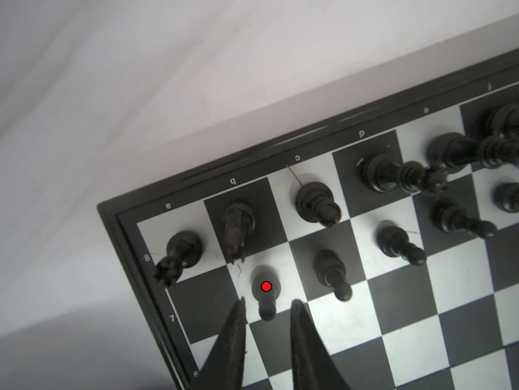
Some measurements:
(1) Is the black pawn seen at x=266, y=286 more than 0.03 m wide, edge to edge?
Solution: no
